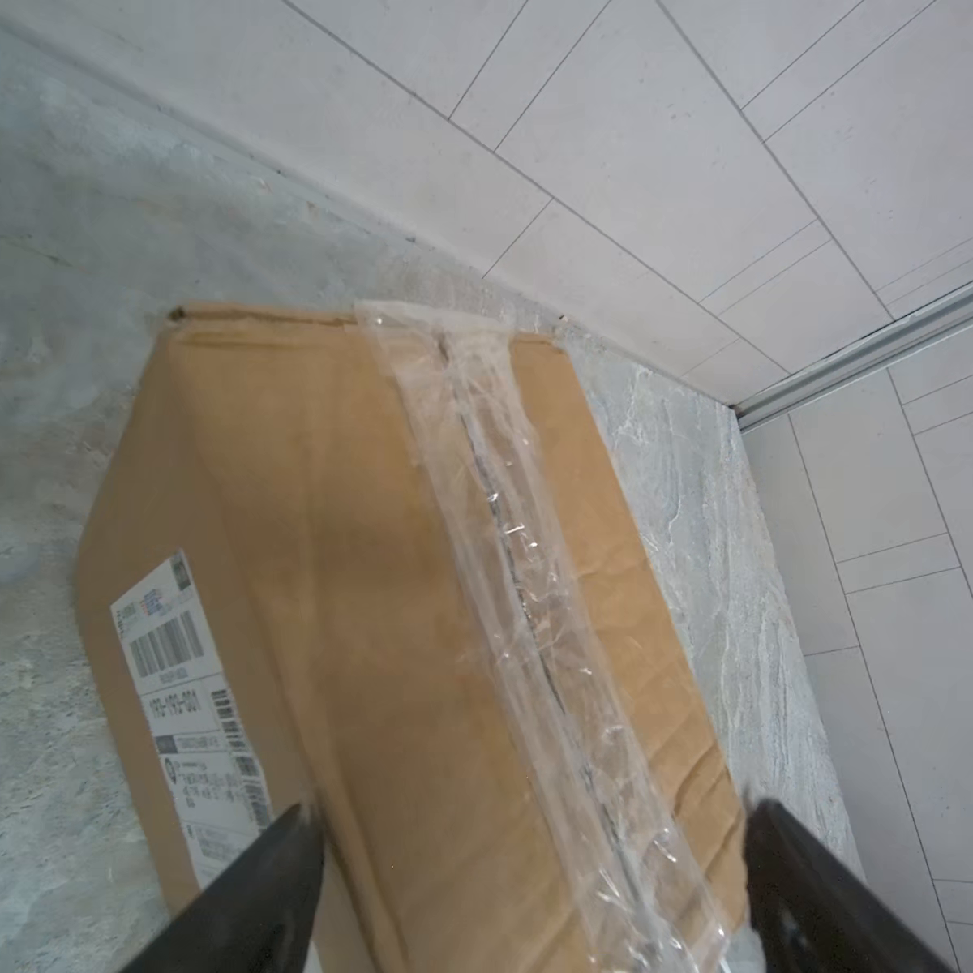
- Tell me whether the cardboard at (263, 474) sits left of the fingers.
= Yes.
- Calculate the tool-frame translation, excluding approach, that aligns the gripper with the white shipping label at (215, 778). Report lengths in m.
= left: 0.076, then down: 0.024
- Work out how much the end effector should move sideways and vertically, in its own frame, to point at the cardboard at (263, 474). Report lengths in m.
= left: 0.053, then up: 0.046
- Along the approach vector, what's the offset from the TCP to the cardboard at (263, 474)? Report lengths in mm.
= 42
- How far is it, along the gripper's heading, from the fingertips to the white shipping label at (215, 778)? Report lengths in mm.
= 31
